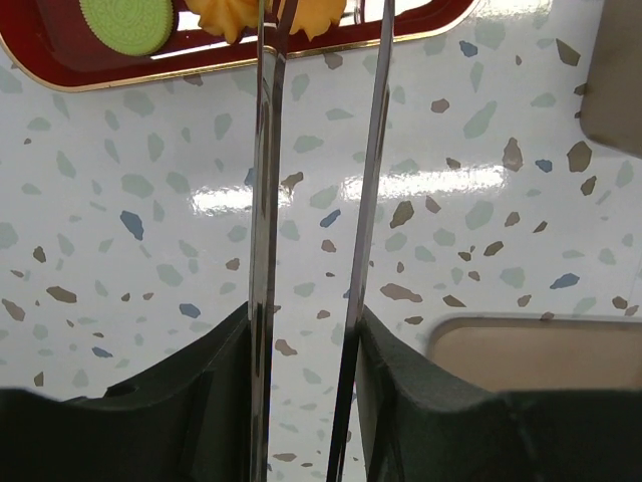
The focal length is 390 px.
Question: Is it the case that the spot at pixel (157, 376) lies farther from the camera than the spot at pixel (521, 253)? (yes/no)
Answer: no

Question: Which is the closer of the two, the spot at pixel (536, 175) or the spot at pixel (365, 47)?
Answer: the spot at pixel (365, 47)

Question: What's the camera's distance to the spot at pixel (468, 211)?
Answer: 25.1 cm

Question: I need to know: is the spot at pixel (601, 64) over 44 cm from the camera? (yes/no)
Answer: no

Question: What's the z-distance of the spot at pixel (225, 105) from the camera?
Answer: 22.4 cm

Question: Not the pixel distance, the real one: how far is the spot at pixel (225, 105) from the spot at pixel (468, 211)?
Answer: 16.3 cm

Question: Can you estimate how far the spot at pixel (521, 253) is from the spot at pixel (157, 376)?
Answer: 24.8 cm

